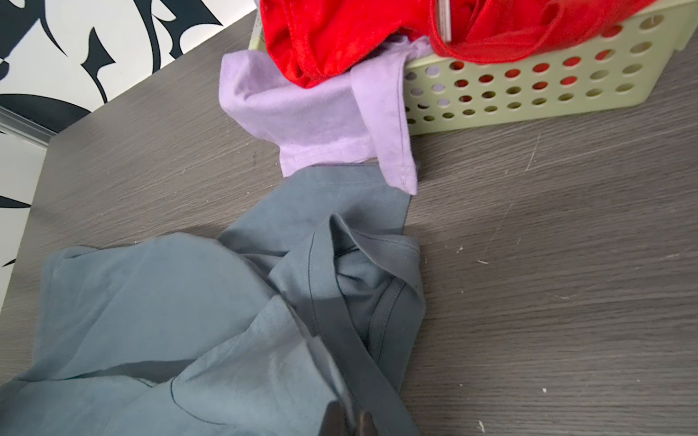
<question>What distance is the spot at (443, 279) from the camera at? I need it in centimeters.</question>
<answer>22.5 cm or so.</answer>
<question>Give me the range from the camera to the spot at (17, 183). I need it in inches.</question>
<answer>27.9 in, roughly.</answer>
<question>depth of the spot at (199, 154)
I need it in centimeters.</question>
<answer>Close to 43.1 cm.</answer>
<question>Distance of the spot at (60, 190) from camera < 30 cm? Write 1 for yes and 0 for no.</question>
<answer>0</answer>
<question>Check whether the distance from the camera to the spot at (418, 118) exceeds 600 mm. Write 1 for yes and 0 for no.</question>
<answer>0</answer>
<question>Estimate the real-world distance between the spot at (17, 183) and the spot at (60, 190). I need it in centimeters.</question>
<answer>My estimate is 18.9 cm.</answer>
